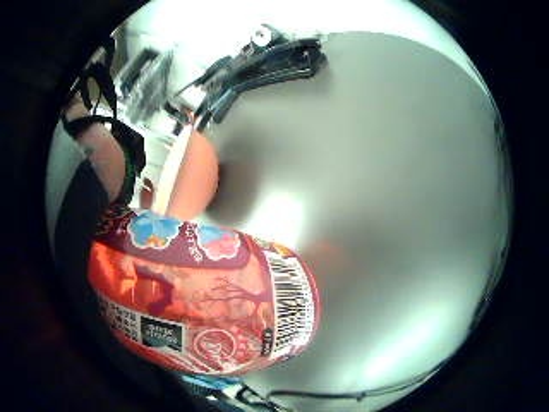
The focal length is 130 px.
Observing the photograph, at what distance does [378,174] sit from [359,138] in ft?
0.11

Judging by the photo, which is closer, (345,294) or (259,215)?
(345,294)

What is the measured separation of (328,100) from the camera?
4.27 inches

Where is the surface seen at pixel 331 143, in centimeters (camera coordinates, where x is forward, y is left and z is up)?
(10.1, -4.6, 4.7)

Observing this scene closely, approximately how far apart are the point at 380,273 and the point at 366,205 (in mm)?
48

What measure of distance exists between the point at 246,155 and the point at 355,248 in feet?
0.49

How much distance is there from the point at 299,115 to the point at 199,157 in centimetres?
11.9

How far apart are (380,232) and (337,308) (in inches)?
2.52

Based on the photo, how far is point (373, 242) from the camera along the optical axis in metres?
0.07

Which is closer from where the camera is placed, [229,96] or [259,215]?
[259,215]

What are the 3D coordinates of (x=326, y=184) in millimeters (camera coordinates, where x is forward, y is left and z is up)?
(98, -38, 11)

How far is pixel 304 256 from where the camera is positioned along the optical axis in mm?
97

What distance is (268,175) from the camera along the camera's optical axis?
5.09 inches

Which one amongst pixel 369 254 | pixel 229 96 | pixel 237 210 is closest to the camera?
pixel 369 254

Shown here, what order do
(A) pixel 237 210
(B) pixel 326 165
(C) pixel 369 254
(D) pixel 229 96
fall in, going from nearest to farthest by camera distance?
1. (C) pixel 369 254
2. (B) pixel 326 165
3. (A) pixel 237 210
4. (D) pixel 229 96

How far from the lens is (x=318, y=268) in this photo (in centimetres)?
9.0

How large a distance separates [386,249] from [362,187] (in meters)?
0.04

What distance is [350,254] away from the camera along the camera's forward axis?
7.7 centimetres

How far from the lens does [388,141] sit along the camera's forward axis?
75 mm

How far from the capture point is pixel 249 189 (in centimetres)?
14.0

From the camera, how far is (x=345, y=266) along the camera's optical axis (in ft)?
0.25

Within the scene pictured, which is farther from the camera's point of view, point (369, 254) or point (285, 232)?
point (285, 232)

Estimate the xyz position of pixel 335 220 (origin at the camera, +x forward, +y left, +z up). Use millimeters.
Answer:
(89, -41, -16)
